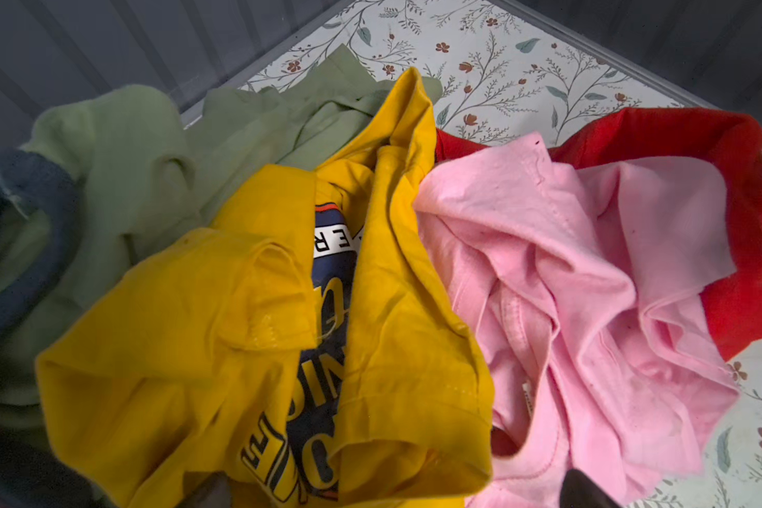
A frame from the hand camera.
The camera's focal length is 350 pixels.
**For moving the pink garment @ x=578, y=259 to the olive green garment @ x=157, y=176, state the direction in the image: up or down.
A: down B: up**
B

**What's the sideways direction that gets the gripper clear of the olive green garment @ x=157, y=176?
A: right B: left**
A

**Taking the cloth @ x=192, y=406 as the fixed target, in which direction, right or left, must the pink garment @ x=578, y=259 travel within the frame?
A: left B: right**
A

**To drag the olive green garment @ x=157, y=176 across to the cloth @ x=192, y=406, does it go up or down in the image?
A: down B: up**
A

